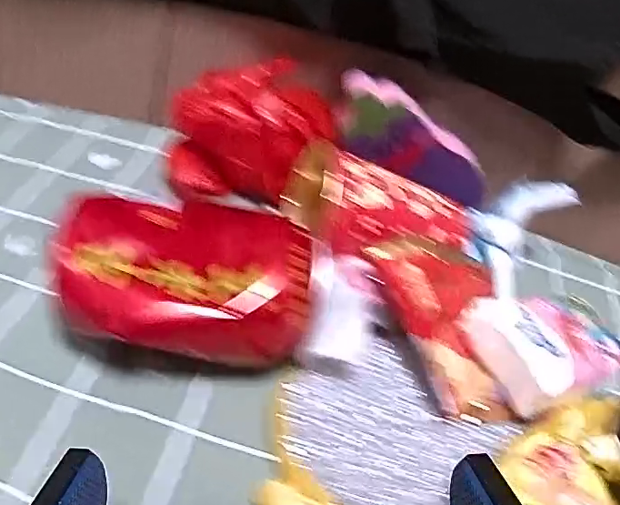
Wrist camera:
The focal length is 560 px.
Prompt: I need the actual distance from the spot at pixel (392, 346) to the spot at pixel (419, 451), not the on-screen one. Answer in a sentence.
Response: That's roughly 5.2cm.

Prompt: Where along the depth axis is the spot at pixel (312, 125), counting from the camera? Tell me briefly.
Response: Around 31.3cm.

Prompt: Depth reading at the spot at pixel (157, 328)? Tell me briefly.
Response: About 19.4cm.

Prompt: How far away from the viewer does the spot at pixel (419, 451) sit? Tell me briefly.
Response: 20.8cm.

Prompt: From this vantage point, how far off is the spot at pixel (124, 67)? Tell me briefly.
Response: Somewhere near 37.5cm.

